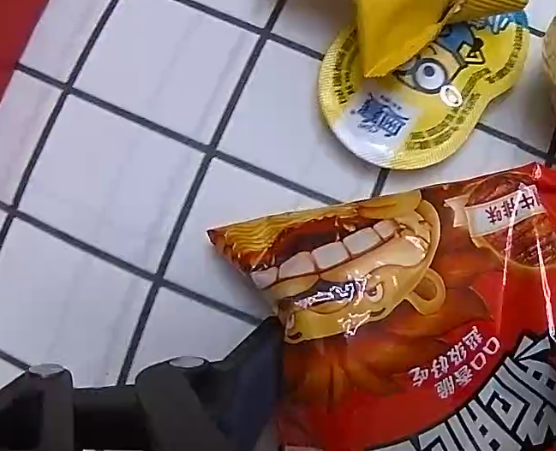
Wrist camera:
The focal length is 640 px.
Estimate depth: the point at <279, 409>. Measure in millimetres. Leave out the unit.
134

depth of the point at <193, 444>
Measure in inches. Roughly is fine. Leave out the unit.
3

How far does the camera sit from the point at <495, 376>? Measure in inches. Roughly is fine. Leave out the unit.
5

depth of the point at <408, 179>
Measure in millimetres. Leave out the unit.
178

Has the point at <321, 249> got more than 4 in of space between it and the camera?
yes

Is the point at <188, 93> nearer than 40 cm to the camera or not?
yes

